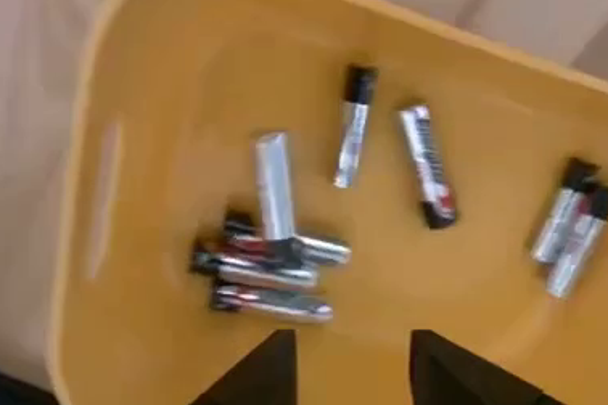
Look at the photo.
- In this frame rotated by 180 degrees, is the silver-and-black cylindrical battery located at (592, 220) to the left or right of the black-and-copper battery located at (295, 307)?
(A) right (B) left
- B
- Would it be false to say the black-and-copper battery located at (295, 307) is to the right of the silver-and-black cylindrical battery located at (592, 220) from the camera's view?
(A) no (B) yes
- B
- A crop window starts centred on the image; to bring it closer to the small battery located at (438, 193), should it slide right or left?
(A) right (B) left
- A
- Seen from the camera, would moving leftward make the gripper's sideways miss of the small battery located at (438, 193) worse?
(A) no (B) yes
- B
